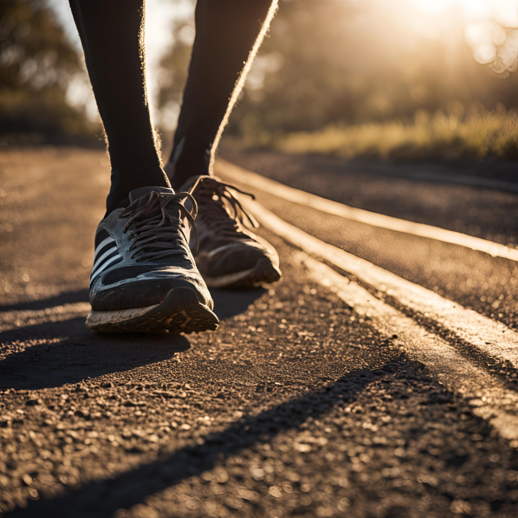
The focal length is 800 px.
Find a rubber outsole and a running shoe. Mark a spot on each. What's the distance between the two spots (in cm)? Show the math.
Rubber outsole: at (157, 316), depth ~ 66.3 cm
Running shoe: at (149, 268), depth ~ 69.6 cm
Gap in the image plane ~ 4.1 cm
Depth gap = 69.6 - 66.3 = 3.3 cm
Total distance = sqrt(gap in the image plane**2 + depth gap**2) = sqrt(4.1**2 + 3.3**2) = 5.3 cm
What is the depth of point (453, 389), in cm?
55.8
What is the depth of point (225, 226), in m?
0.904
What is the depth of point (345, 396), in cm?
55.8
